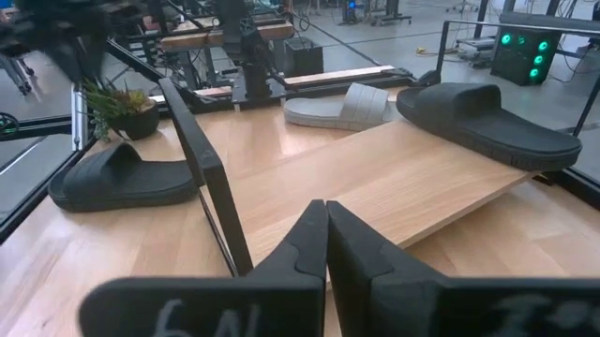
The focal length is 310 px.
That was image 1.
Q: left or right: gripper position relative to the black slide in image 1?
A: Left
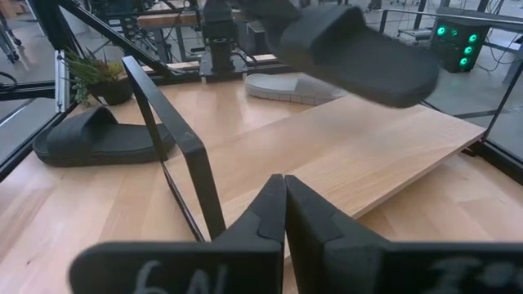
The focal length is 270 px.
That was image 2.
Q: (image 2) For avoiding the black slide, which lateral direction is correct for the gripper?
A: Right
